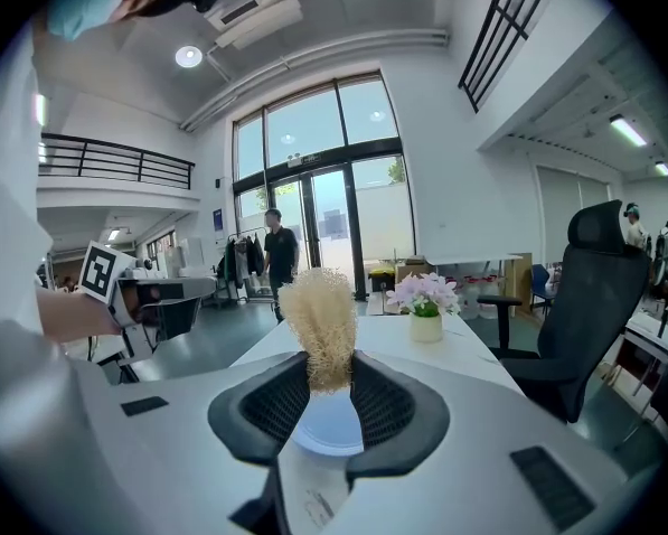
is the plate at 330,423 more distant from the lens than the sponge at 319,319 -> Yes
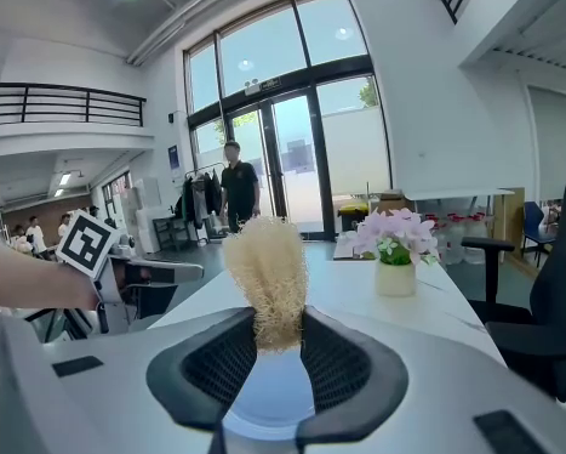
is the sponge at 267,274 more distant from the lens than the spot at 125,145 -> No
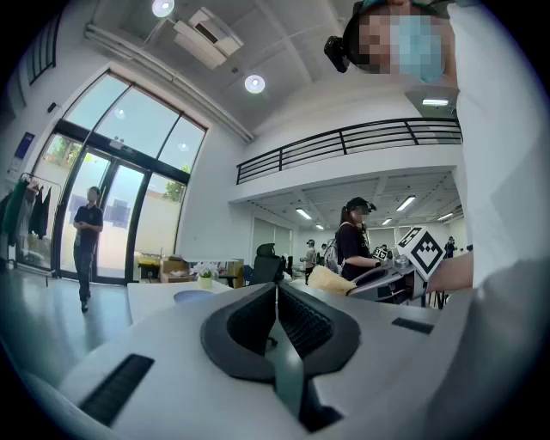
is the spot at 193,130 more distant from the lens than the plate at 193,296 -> Yes
